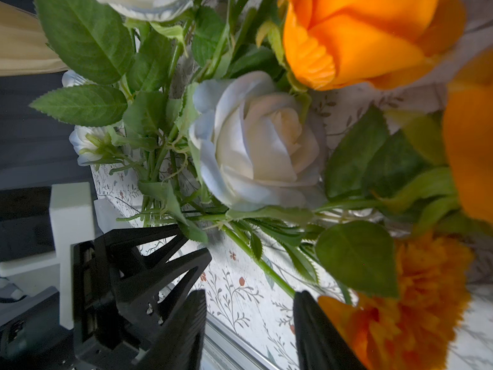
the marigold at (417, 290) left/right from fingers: right 66 millimeters
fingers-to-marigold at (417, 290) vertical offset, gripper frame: up 13 millimeters
